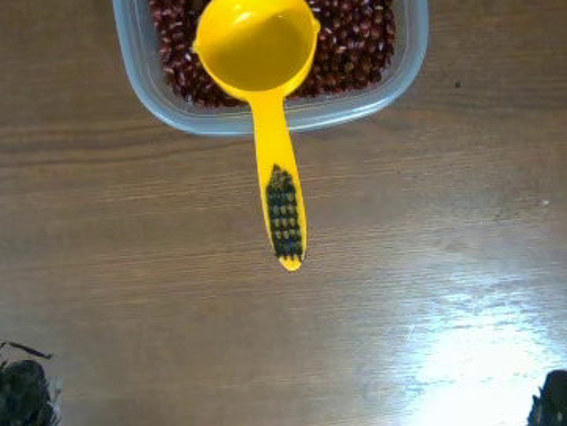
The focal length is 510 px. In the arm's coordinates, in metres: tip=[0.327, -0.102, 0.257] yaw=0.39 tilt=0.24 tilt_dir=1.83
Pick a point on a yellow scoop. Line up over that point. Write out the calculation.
Yellow scoop: at (255, 38)
Spot straight below the gripper: (288, 210)
Gap right in the picture ≈ -0.017 m
Gap up in the picture ≈ 0.089 m
Picture right, in the arm's axes = (cos(yaw), sin(yaw)) = (cos(0.39), sin(0.39)) = (0.925, 0.380)
Picture up, in the arm's axes = (-sin(yaw), cos(yaw)) = (-0.380, 0.925)
Move = gap right × picture right + gap up × picture up = -0.017 × (0.925, 0.380) + 0.089 × (-0.380, 0.925) = (-0.050, 0.076) m
Target = tip + move = (0.327, -0.102) + (-0.050, 0.076) = (0.277, -0.026) m
Distance to move = √((-0.050)² + 0.076²) = 0.091 m
Lined up before the move (within 0.02 m)? 0.091 ≥ 0.02, so no
